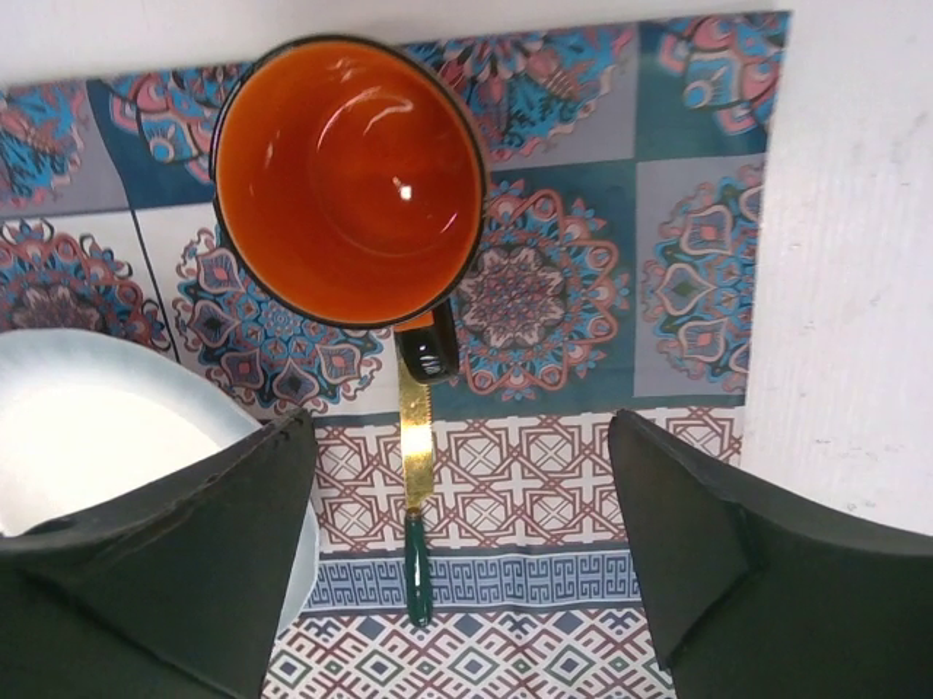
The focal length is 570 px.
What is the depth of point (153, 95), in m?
0.24
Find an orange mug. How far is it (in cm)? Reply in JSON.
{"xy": [347, 166], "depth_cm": 24.2}
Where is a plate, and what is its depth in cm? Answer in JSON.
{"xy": [92, 401], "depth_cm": 28.5}
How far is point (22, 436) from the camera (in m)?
0.29
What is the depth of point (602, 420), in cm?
29.2
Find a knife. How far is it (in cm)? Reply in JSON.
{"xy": [423, 607], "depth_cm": 34.0}
